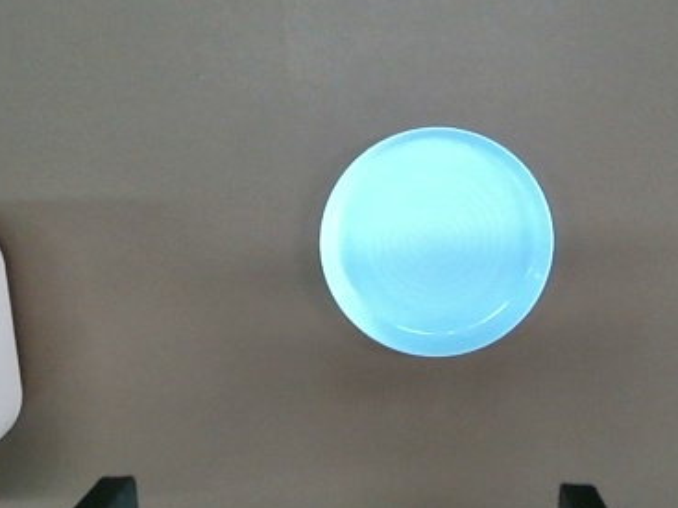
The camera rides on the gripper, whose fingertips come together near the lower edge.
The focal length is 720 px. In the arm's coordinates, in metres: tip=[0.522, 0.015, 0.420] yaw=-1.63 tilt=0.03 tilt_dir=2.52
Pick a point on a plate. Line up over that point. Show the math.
Plate: at (436, 231)
Going straight down, the gripper lands at: (391, 239)
Error right in the image ~ 0.037 m
Error up in the image ~ 0.005 m
Image right, in the arm's axes = (cos(yaw), sin(yaw)) = (cos(-1.63), sin(-1.63)) = (-0.059, -0.998)
Image up, in the arm's axes = (-sin(yaw), cos(yaw)) = (0.998, -0.059)
Move = error right * image right + error up * image up = 0.037 * (-0.059, -0.998) + 0.005 * (0.998, -0.059) = (0.003, -0.037) m
Goal = tip + move = (0.522, 0.015) + (0.003, -0.037) = (0.525, -0.022) m
Length of the move = sqrt(0.003**2 + (-0.037)**2) = 0.037 m
Lined up before moving (within 0.02 m)? 0.037 >= 0.02, so no
